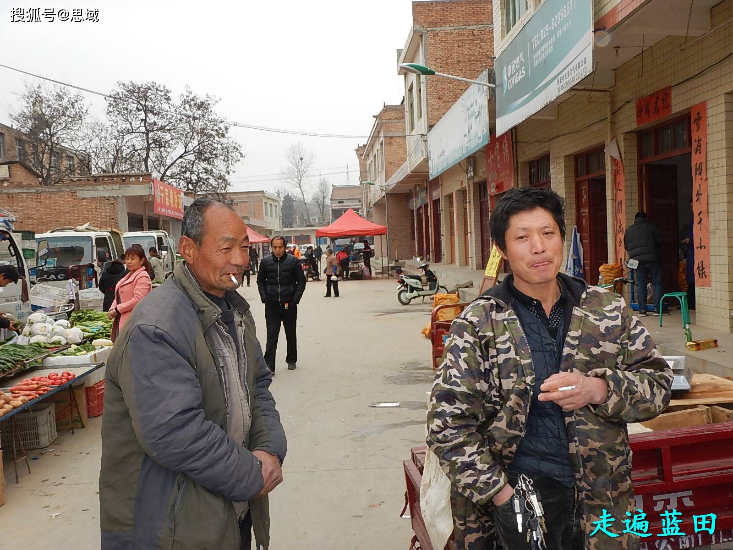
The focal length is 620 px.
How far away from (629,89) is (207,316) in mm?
9524

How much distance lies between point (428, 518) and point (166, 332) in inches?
49.5

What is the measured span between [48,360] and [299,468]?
338 cm

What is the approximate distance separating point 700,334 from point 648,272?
1878mm

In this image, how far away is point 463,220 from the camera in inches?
925

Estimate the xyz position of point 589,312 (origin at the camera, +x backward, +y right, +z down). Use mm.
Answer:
(-2033, 727, 122)

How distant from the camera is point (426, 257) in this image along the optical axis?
32.3m

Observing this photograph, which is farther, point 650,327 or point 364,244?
point 364,244

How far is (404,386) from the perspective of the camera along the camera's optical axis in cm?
771

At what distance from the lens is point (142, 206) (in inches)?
1117

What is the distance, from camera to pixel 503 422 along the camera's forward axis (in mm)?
1977

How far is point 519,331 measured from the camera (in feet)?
6.58

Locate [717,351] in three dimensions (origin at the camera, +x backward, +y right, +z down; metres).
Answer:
(-6.52, 3.67, 0.80)

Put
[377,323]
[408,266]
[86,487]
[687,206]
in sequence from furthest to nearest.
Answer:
[408,266] → [377,323] → [687,206] → [86,487]

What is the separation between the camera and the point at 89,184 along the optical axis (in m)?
25.5

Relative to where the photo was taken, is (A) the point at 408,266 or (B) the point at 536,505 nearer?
(B) the point at 536,505

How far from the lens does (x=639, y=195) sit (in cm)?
1008

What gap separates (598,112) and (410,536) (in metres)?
9.20

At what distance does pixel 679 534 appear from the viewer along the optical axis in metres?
2.56

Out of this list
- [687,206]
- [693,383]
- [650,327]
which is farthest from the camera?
[687,206]

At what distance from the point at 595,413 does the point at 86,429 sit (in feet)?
19.1

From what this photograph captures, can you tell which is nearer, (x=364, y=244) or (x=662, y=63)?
(x=662, y=63)

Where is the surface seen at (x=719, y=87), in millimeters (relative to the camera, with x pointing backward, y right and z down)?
(-7508, 4248, -2261)
